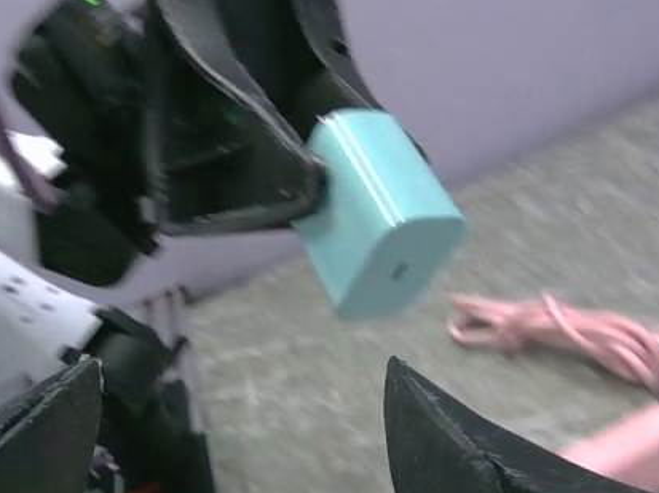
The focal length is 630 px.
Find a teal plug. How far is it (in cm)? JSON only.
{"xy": [385, 230], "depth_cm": 15.2}
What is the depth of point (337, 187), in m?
0.167
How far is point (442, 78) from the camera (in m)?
0.747
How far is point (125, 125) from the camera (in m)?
0.313
